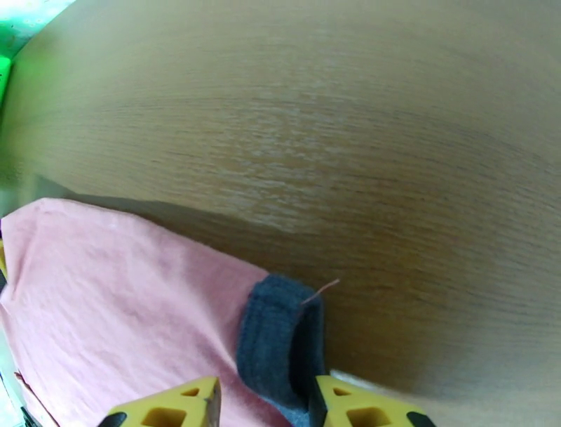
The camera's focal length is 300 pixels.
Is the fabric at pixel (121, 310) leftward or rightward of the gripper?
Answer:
left
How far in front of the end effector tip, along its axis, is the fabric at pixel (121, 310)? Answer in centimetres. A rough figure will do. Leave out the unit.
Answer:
5
